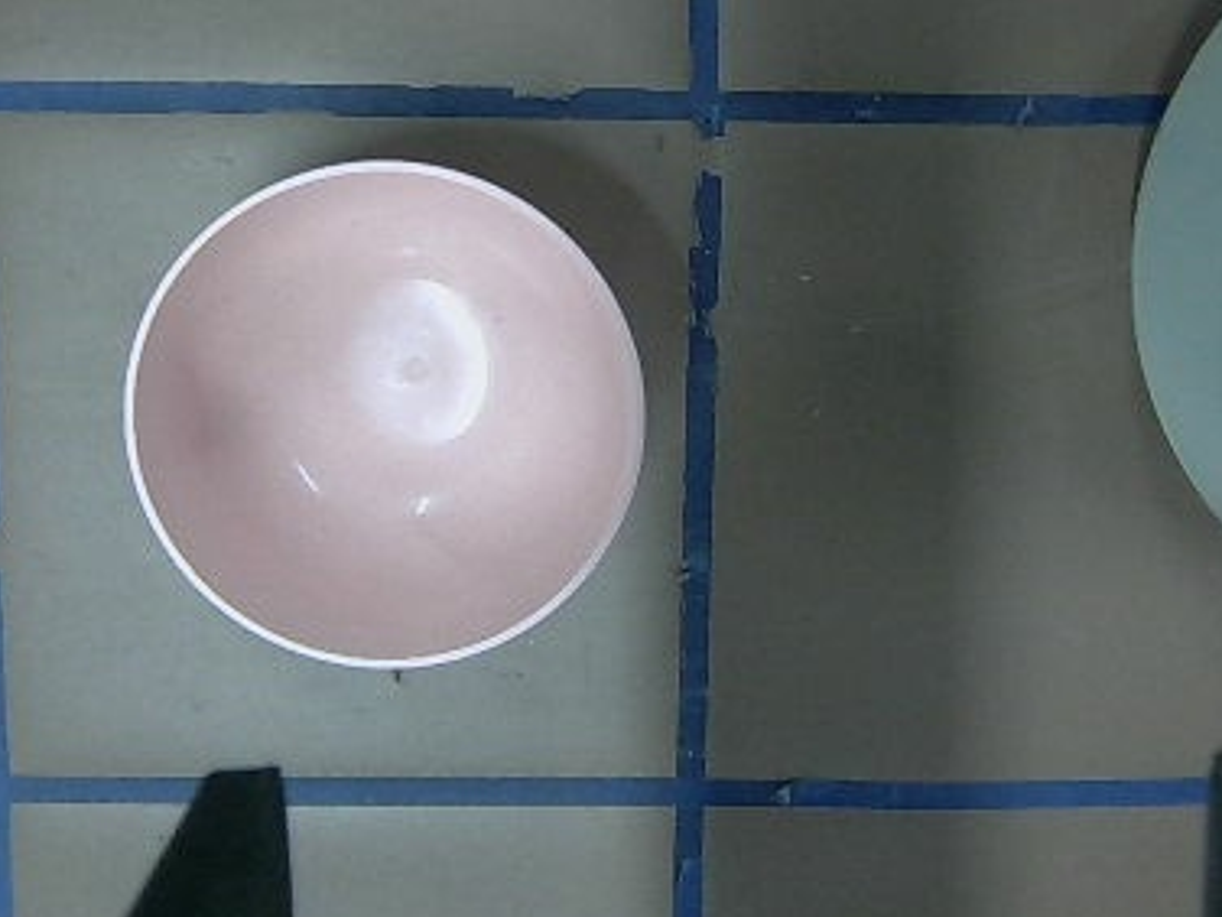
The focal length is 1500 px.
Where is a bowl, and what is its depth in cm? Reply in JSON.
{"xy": [391, 411], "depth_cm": 49.2}
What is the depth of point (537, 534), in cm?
47.3
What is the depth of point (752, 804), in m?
0.522
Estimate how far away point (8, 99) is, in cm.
48.2
